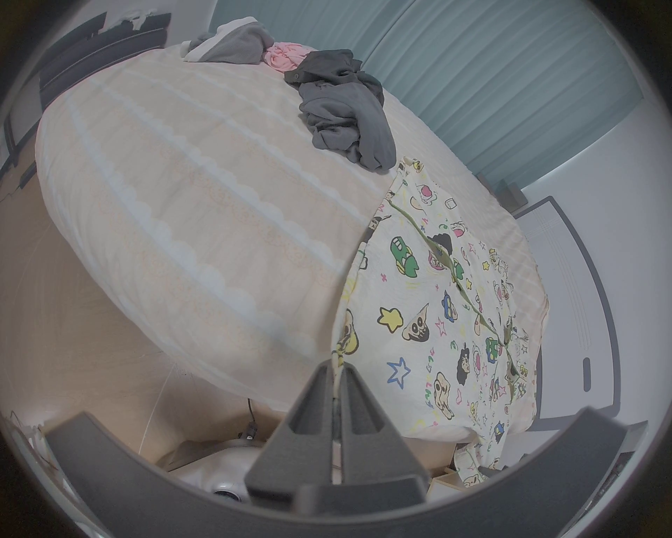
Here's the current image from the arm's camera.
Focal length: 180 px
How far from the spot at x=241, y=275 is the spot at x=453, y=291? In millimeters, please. roughly 266 millimeters
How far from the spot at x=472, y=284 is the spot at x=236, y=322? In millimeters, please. roughly 365 millimeters
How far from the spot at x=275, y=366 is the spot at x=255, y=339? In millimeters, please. roughly 25 millimeters
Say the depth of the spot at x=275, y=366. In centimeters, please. roughly 12.3 centimeters
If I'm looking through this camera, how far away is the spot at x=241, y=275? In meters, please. roughly 0.128 meters
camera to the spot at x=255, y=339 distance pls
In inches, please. roughly 4.7 inches
